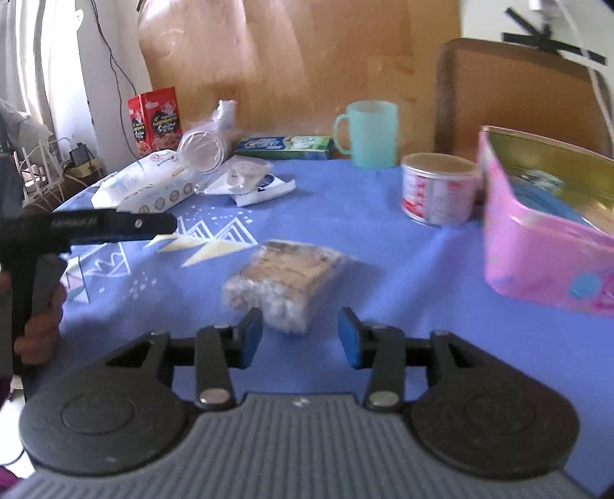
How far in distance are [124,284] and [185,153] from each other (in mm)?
326

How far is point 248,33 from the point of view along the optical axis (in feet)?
1.554

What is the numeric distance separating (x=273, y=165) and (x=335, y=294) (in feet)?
1.149

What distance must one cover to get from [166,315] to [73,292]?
0.137m

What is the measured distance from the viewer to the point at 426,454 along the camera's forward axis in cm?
3.9

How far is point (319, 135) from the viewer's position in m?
0.548

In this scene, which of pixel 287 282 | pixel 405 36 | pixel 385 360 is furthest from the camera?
pixel 405 36

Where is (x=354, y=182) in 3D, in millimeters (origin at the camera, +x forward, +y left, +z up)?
(376, -76, 86)

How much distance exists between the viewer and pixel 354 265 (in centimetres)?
22.3

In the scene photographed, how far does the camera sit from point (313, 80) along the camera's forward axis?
487 mm

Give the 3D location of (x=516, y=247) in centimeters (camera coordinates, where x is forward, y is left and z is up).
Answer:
(14.6, -14.2, -0.1)

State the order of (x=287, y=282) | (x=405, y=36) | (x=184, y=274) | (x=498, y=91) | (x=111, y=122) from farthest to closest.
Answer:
(x=111, y=122), (x=405, y=36), (x=498, y=91), (x=184, y=274), (x=287, y=282)

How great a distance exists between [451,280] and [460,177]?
10.5 cm

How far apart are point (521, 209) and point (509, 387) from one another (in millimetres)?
136

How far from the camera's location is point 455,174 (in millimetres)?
232

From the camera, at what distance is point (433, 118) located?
42.3 centimetres

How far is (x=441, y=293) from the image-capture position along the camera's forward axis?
18.0 cm

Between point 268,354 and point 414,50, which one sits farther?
point 414,50

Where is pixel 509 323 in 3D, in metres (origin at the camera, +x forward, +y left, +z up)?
(0.148, -0.142, -0.052)

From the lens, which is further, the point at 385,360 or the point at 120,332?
the point at 120,332

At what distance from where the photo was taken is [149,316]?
202 millimetres

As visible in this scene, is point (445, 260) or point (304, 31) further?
point (304, 31)

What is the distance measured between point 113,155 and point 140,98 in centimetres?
35.9
